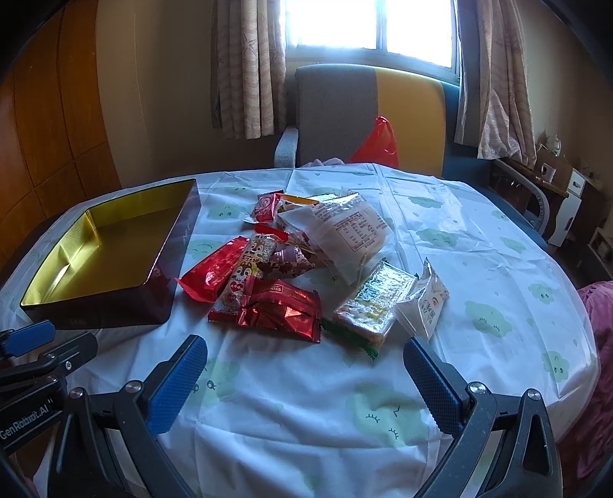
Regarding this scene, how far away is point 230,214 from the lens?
14.29 inches

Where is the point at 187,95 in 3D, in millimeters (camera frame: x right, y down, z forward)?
(-713, -1050, 1019)

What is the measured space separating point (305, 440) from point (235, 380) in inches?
2.81

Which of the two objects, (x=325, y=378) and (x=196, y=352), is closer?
(x=196, y=352)

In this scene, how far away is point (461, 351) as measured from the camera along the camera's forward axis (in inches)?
6.92

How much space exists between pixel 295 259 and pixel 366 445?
174 mm

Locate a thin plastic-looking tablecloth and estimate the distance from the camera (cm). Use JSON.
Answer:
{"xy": [307, 402], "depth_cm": 15.3}

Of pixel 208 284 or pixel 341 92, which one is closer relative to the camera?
pixel 208 284

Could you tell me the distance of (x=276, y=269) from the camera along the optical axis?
22.3 cm

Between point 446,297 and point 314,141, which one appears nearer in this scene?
point 446,297

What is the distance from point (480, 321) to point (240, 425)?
9.89 inches

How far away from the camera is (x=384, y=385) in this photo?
0.524 ft

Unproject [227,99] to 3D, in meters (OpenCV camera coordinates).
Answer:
(-0.374, -0.827, 0.891)

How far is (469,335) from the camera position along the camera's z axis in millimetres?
188

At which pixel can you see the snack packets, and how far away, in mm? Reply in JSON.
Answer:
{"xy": [303, 268], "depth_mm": 223}

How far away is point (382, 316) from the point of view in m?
0.19

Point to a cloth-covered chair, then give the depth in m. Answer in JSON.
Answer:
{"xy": [333, 111], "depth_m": 0.913}

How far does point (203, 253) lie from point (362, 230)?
0.20 metres

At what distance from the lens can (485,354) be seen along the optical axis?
169 mm

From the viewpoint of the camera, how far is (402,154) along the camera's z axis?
1.00 metres
